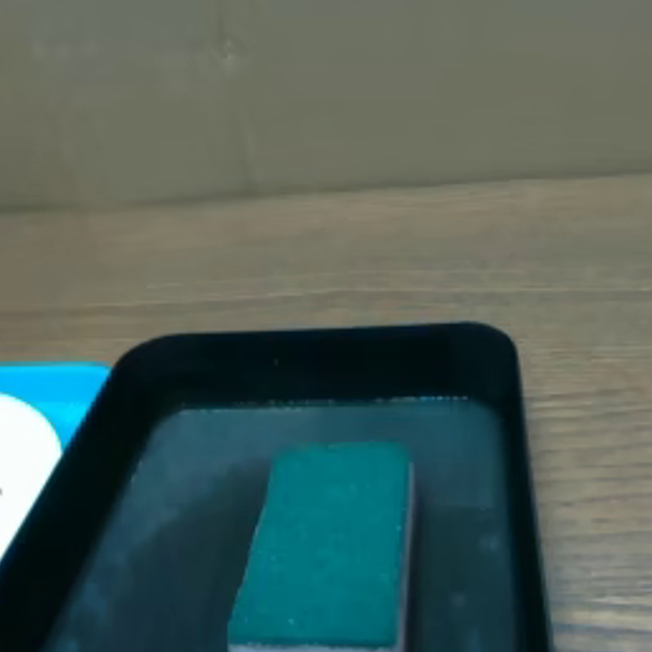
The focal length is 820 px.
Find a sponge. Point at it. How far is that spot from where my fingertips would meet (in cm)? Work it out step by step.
Where the fingertips would meet: pixel (339, 527), depth ≈ 9.5 cm
Sponge: pixel (317, 612), depth ≈ 26.2 cm
Forward = object depth − fingertip depth = 26.2 − 9.5 = 16.7 cm
Right of the fingertips ≈ -0.8 cm
Down from the fingertips ≈ 8.9 cm
Total distance = √(forward² + right² + down²) = √(16.7² + (-0.8)² + 8.9²) = 18.9 cm
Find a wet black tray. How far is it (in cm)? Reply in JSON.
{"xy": [104, 605], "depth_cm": 31.3}
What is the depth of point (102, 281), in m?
0.559
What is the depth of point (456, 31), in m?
0.568
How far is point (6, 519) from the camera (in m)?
0.347
